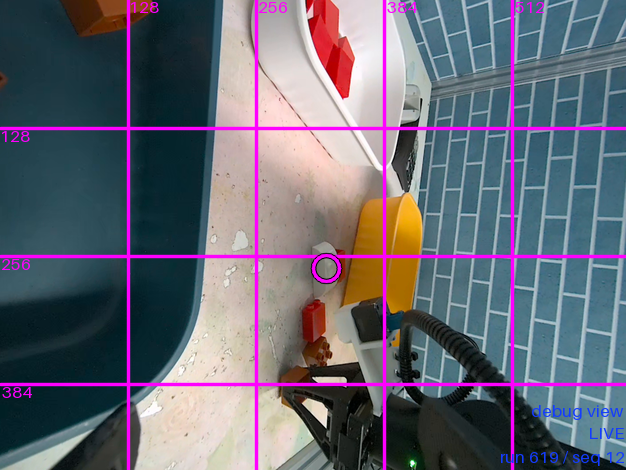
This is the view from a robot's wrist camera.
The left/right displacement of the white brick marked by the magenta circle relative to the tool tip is 0.06 metres to the right.
